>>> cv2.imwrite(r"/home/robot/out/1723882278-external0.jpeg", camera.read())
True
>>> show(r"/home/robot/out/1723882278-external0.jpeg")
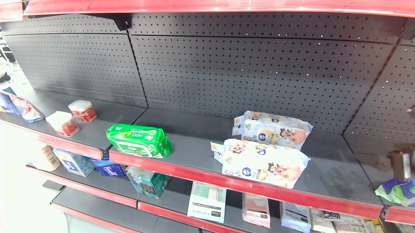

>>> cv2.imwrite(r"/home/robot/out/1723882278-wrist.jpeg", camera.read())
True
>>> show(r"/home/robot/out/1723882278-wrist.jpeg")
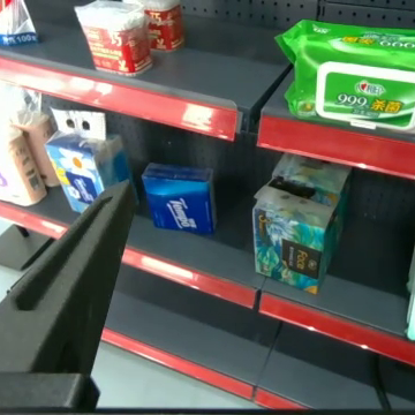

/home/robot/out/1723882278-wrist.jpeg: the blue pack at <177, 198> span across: 14.9 centimetres
